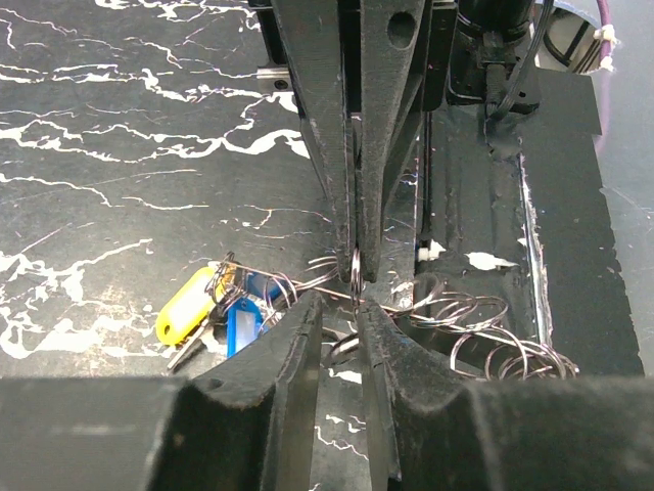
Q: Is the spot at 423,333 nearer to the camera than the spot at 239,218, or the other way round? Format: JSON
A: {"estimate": "spot at 423,333"}
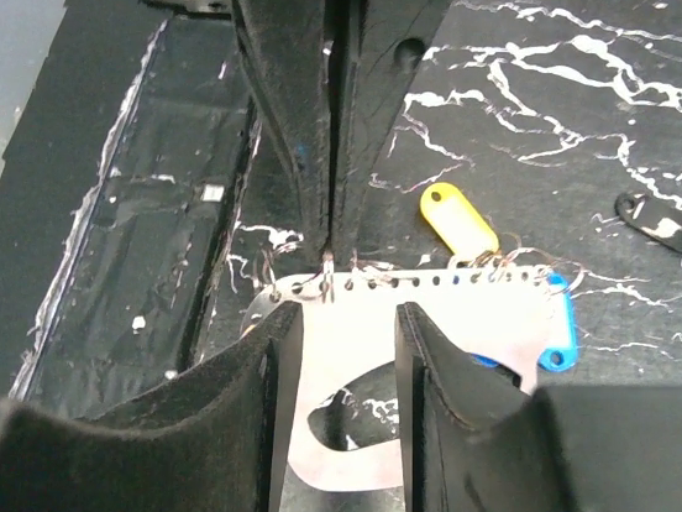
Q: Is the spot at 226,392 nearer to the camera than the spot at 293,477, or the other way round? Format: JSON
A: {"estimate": "spot at 226,392"}
